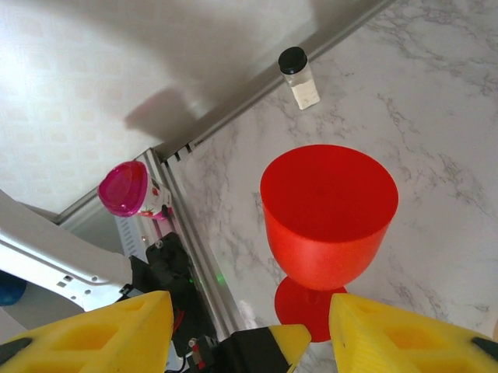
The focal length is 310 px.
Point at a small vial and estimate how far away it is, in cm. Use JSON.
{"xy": [292, 60], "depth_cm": 46.4}
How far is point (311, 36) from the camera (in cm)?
63.2
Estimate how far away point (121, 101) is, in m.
0.550
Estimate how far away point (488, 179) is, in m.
0.397
